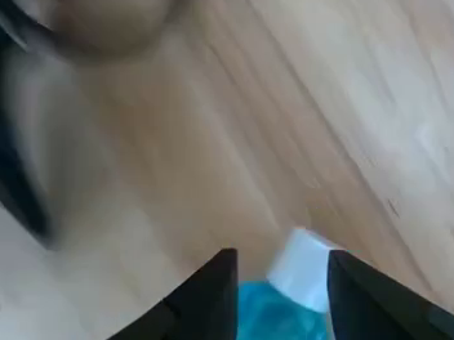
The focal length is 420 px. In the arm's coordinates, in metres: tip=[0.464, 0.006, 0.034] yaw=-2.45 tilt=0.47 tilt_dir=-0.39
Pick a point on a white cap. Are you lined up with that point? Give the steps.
White cap: at (297, 276)
Spot straight below the gripper: (296, 255)
Gap right in the image ≈ 0.000 m
Gap up in the image ≈ -0.006 m
Image right, in the arm's axes = (cos(yaw), sin(yaw)) = (cos(-2.45), sin(-2.45)) = (-0.770, -0.638)
Image up, in the arm's axes = (-sin(yaw), cos(yaw)) = (0.638, -0.770)
Move = gap right · image right + gap up · image up = 0.000 · (-0.770, -0.638) + (-0.006) · (0.638, -0.770) = (-0.004, 0.005) m
New position = tip + move = (0.464, 0.006) + (-0.004, 0.005) = (0.460, 0.011) m
Distance to move = √((-0.004)² + 0.005²) = 0.006 m
Lined up (within 0.02 m)? 0.006 < 0.02, so yes
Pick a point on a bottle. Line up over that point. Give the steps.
Bottle: at (285, 302)
Spot straight below the gripper: (296, 255)
Gap right in the image ≈ -0.004 m
Gap up in the image ≈ -0.015 m
Image right, in the arm's axes = (cos(yaw), sin(yaw)) = (cos(-2.45), sin(-2.45)) = (-0.770, -0.638)
Image up, in the arm's axes = (-sin(yaw), cos(yaw)) = (0.638, -0.770)
Move = gap right · image right + gap up · image up = -0.004 · (-0.770, -0.638) + (-0.015) · (0.638, -0.770) = (-0.006, 0.014) m
New position = tip + move = (0.464, 0.006) + (-0.006, 0.014) = (0.458, 0.020) m
Distance to move = √((-0.006)² + 0.014²) = 0.015 m
Lined up before the move (within 0.02 m)? 0.015 < 0.02, so yes
